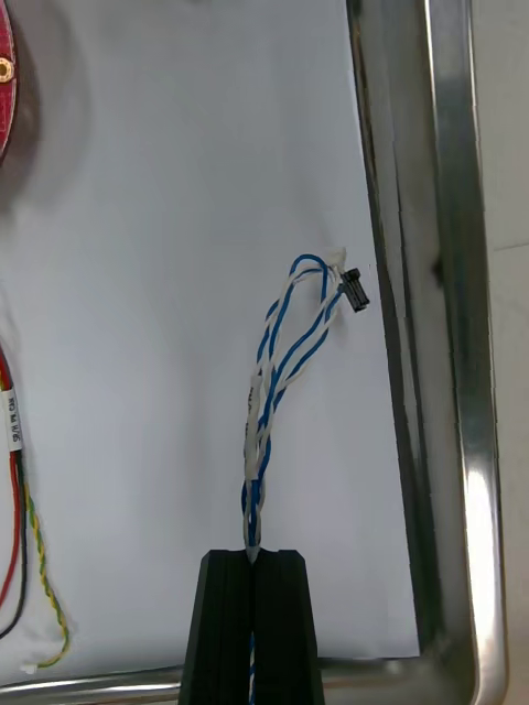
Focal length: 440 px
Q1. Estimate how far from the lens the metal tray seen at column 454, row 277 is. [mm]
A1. 121 millimeters

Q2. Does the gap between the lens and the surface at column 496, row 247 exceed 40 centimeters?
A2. no

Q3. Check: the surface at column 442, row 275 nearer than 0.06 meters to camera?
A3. no

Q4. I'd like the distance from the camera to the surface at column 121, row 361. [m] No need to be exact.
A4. 0.16 meters

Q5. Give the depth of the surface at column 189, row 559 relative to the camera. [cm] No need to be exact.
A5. 17 centimeters

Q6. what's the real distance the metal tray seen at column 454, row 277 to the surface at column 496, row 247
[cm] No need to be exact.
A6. 4 centimeters

